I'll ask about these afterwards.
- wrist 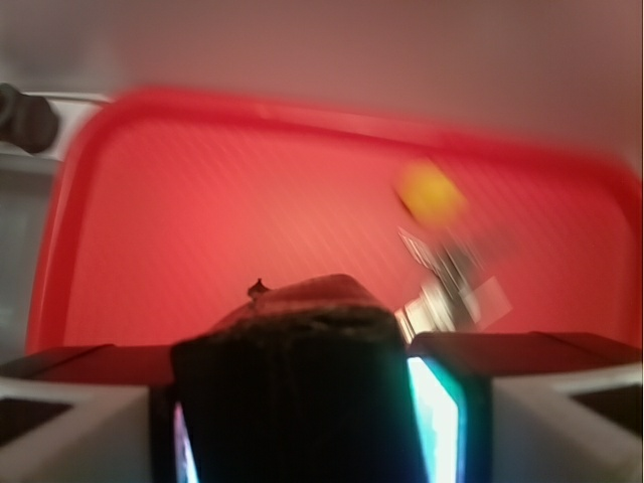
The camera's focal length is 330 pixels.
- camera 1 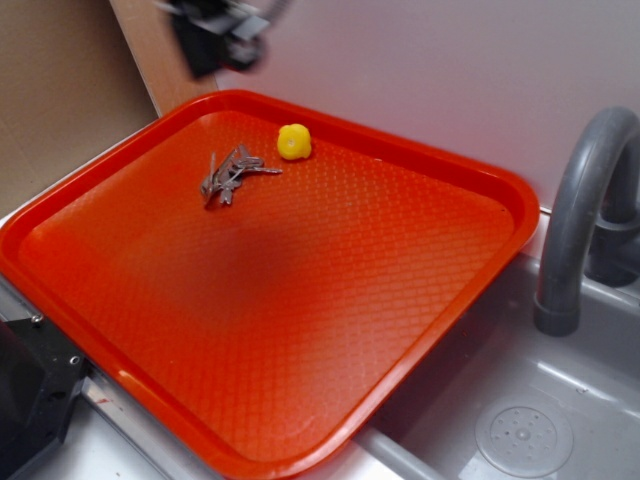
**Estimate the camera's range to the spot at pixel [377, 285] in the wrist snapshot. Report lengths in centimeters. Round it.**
22

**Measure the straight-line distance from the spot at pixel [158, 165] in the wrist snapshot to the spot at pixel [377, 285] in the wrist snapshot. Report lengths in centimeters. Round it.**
17

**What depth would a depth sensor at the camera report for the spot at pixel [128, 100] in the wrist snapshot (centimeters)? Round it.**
23

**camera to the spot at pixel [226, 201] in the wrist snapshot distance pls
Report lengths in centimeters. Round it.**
23

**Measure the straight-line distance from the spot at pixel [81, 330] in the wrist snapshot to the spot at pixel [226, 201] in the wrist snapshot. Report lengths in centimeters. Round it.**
14

